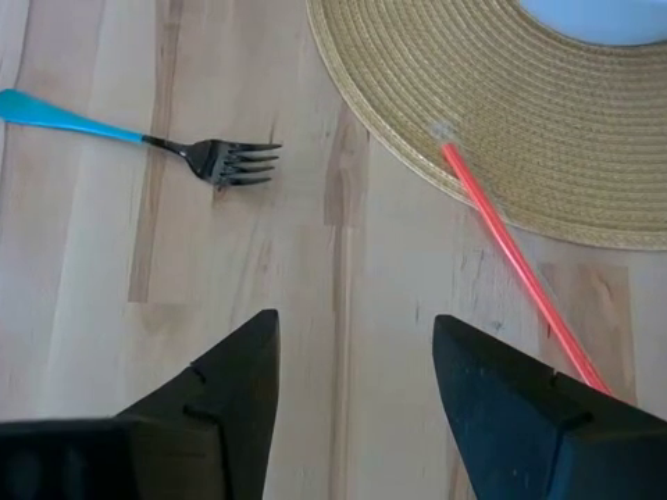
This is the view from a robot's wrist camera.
How far is point (564,338) away from point (157,77) in m?
approx. 0.270 meters
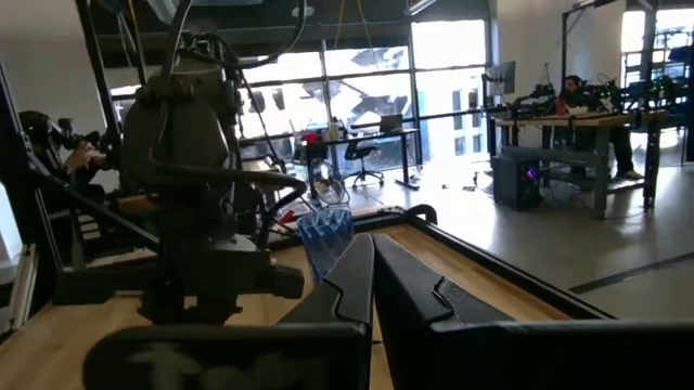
How far is point (62,312) away from point (525,259) in m?
approx. 2.550 meters
